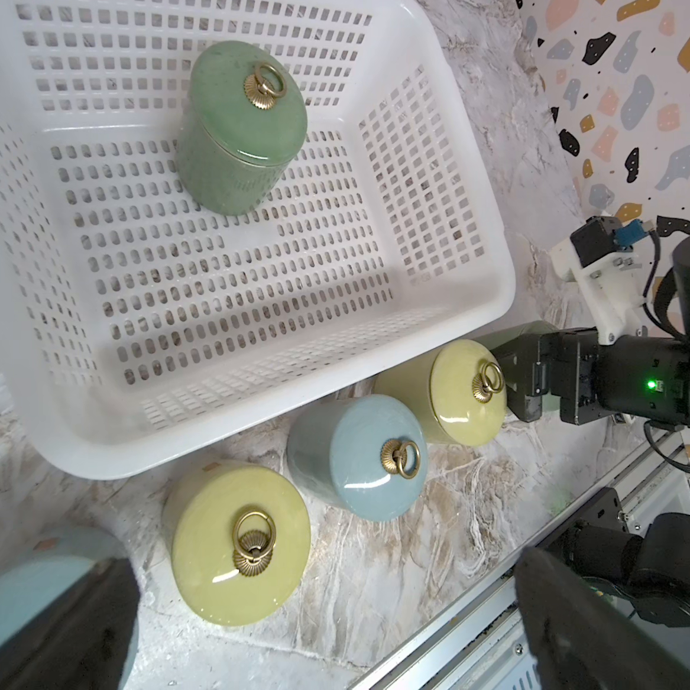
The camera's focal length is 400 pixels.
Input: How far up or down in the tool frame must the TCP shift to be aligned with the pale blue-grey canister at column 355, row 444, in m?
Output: Down: 0.082m
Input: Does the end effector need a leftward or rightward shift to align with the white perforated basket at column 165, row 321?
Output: Left
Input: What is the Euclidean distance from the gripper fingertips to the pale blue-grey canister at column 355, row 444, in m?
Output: 0.164m
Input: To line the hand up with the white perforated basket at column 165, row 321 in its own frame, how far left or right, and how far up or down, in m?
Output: Left: 0.120m; down: 0.030m
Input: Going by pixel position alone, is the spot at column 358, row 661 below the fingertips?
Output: Yes
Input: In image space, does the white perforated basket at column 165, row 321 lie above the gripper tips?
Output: Yes
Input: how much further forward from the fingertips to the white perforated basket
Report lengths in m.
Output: 0.211m
